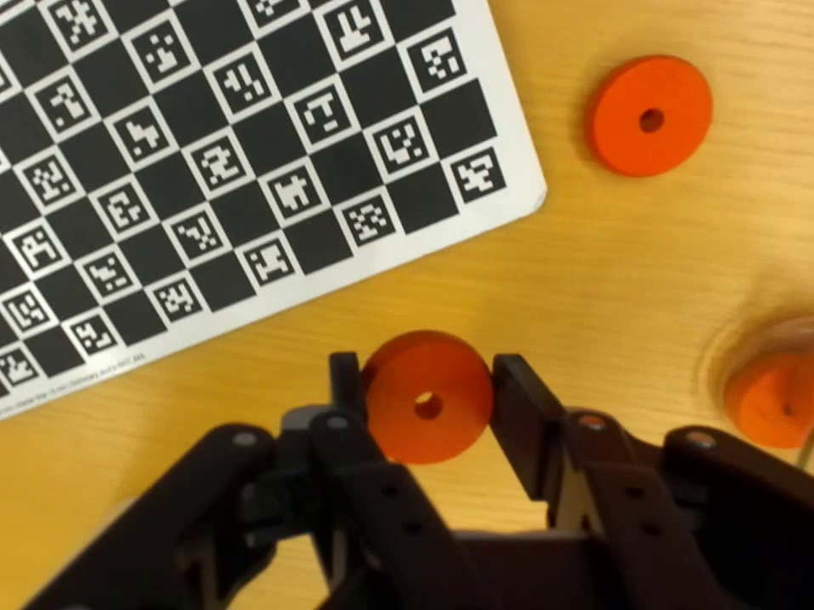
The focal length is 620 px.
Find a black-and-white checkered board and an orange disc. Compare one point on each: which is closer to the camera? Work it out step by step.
Black-and-white checkered board: pixel (85, 176), depth ~ 22.5 cm
Orange disc: pixel (649, 115), depth ~ 20.1 cm
Comparison: 20.1 < 22.5
Answer: orange disc
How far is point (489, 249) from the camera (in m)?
0.228
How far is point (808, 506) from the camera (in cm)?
10.0
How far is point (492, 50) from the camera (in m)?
0.195
